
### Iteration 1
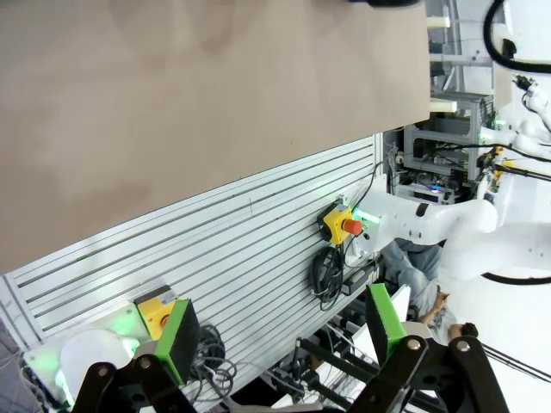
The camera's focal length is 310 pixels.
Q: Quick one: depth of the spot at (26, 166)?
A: approximately 24.5 centimetres
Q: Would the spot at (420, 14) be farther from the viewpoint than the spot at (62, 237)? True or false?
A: true
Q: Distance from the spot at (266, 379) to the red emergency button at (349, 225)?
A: approximately 50.5 centimetres

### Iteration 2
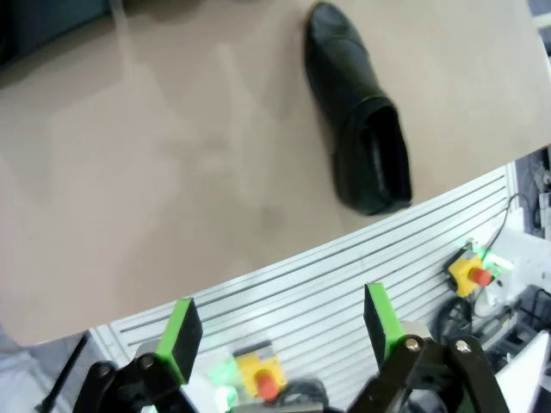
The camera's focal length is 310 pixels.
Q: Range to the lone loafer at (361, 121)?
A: approximately 29.9 centimetres
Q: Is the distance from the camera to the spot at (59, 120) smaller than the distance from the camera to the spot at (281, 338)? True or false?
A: true
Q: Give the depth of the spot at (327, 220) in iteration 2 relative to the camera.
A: approximately 40.3 centimetres
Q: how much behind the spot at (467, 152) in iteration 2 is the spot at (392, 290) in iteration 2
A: approximately 16.4 centimetres
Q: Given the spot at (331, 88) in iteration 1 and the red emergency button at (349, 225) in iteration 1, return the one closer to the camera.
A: the spot at (331, 88) in iteration 1
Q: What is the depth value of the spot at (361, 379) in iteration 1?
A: approximately 56.9 centimetres
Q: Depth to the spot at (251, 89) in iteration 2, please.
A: approximately 35.5 centimetres
